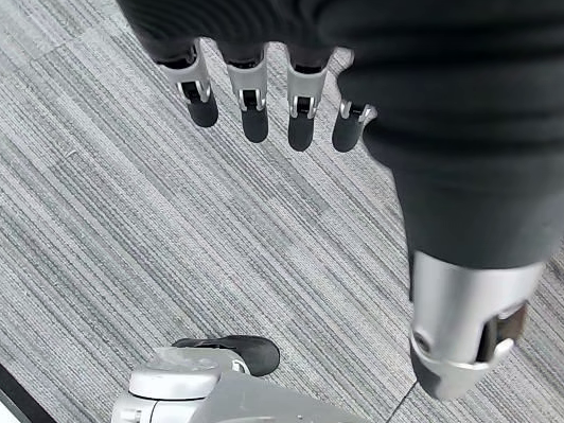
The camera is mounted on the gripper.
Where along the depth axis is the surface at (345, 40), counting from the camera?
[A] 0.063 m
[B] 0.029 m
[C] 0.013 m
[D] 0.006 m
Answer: [A]
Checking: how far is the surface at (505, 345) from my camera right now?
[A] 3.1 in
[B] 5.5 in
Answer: [A]
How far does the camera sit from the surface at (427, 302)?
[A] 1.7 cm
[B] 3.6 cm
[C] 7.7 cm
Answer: [C]
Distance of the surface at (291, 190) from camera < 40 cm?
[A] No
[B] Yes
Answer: [A]
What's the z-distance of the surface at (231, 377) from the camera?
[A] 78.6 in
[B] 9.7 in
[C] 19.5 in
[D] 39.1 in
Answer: [B]
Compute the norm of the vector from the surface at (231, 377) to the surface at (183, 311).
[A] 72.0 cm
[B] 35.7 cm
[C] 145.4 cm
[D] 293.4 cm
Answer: [B]
